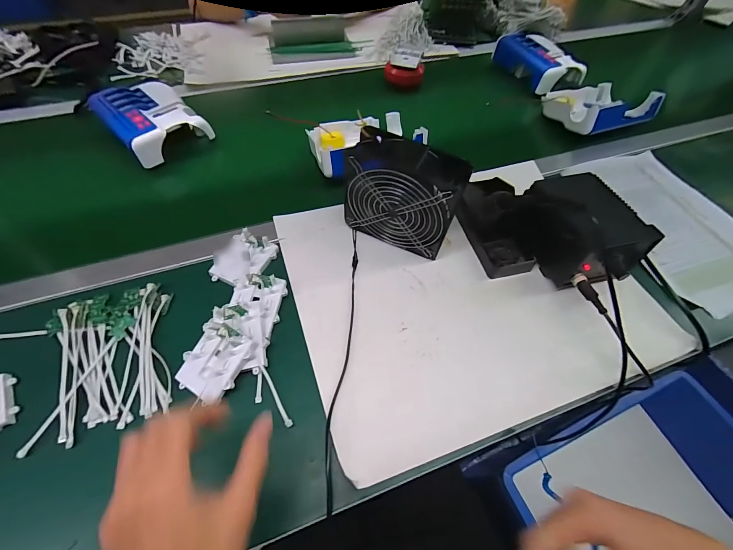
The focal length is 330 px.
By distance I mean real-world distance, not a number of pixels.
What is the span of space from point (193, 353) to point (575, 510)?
38.3cm

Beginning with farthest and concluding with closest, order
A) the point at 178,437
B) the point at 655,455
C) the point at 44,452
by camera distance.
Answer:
1. the point at 655,455
2. the point at 44,452
3. the point at 178,437

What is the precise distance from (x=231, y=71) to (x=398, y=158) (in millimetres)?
566

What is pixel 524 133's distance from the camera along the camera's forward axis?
753 millimetres

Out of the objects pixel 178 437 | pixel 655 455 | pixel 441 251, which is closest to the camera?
pixel 178 437

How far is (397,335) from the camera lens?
424mm

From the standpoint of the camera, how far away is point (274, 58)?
75.8 cm

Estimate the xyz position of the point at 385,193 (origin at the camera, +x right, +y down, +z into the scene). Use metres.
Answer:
(0.025, -0.104, 0.421)

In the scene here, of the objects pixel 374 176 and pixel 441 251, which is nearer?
pixel 374 176

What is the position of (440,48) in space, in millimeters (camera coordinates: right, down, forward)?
(185, -565, 820)

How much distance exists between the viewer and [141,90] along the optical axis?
1.938ft

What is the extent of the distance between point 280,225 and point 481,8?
0.803 meters

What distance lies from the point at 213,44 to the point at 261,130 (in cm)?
32.3

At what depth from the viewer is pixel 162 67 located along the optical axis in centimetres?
72.3

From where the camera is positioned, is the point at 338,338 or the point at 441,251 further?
the point at 441,251

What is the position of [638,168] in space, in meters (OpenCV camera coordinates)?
(0.484, -0.189, 0.586)

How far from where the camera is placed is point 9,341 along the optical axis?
388mm

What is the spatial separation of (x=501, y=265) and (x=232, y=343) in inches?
14.75

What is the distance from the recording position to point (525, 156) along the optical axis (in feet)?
2.478

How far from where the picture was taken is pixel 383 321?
1.430ft

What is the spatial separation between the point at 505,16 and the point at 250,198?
0.784 meters

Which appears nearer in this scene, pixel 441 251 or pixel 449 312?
pixel 449 312

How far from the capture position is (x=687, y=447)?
58.9 cm
